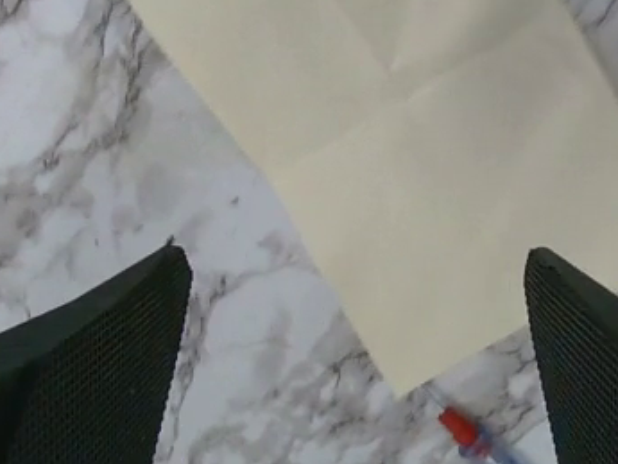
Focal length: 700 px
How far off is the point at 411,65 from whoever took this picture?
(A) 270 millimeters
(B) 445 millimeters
A
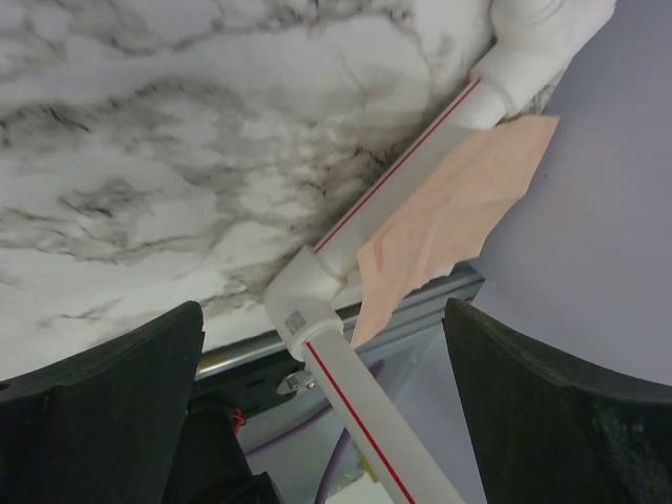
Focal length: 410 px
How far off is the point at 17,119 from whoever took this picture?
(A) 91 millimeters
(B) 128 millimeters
B
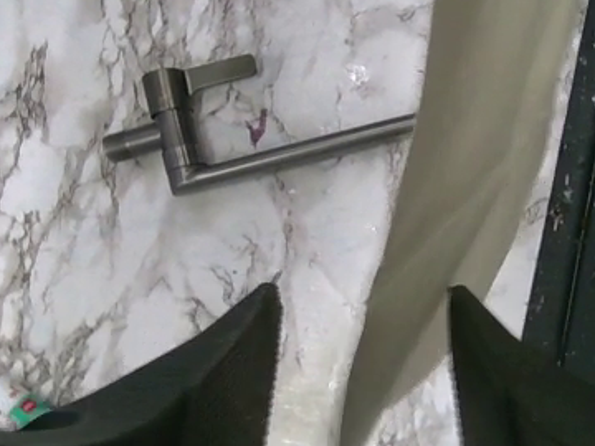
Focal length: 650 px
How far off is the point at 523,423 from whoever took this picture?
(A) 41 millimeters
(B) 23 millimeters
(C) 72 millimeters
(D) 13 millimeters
C
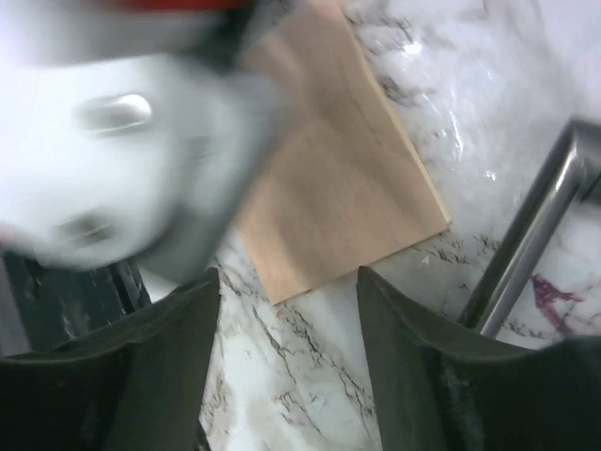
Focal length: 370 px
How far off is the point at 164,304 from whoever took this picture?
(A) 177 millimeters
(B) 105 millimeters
B
